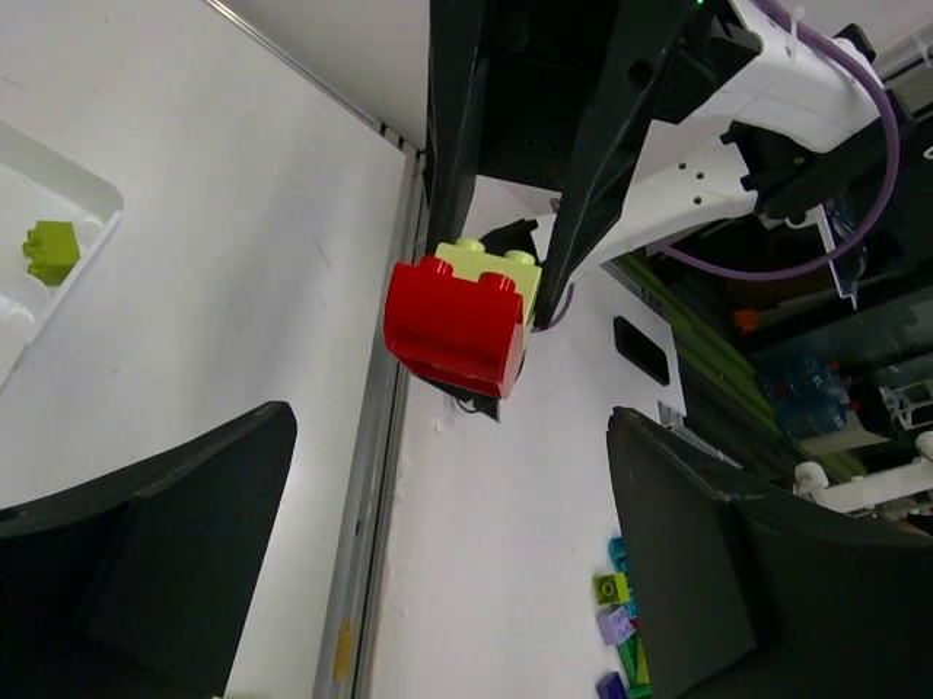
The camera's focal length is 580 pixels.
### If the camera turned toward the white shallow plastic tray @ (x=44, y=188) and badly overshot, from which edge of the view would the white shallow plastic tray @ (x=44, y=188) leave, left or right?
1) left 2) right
2)

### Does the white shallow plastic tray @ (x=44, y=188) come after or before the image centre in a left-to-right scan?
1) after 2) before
2)

